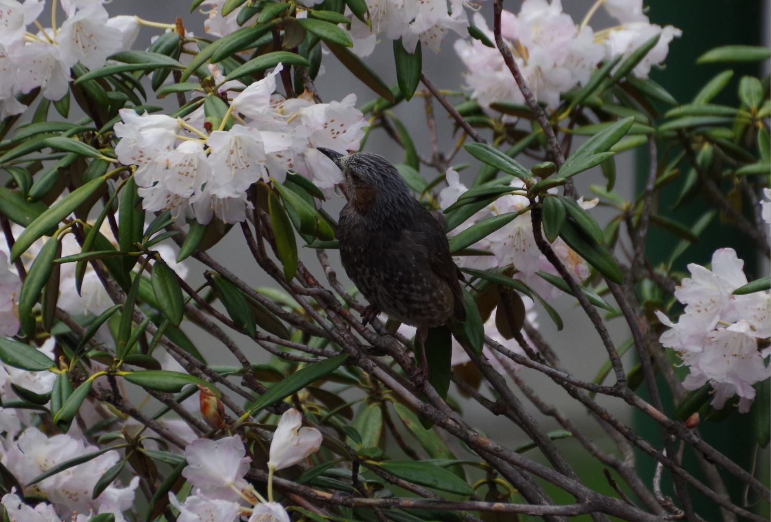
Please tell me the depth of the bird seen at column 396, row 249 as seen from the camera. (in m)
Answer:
Approximately 1.020m
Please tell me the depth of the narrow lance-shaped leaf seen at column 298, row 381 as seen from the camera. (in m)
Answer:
Approximately 0.916m
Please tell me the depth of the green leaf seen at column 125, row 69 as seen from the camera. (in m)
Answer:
Approximately 0.939m
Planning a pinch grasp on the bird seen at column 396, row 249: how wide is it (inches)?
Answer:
Approximately 3.3in
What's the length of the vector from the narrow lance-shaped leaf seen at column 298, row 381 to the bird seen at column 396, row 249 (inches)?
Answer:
Approximately 6.2in
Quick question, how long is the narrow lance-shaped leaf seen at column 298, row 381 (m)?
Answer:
Approximately 0.081m
